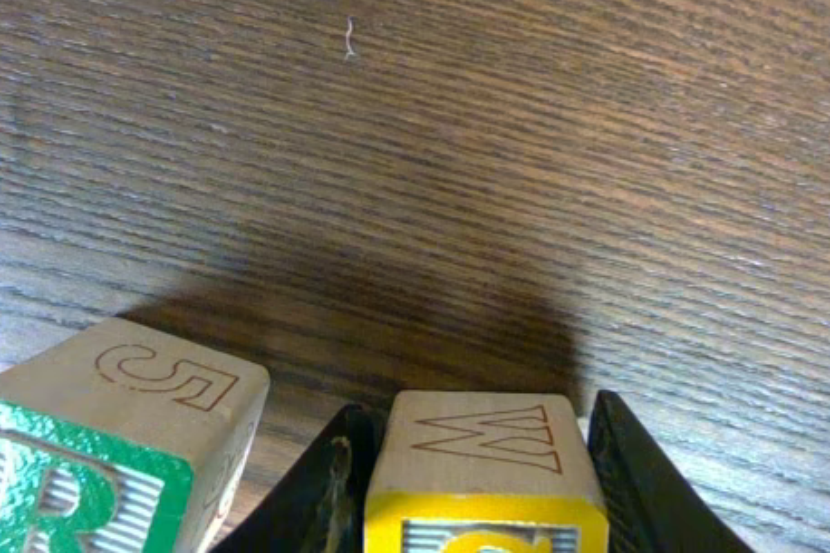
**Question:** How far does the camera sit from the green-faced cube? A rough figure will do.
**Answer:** That's 3in.

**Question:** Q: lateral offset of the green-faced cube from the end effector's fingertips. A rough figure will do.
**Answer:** About 2in to the left, I think.

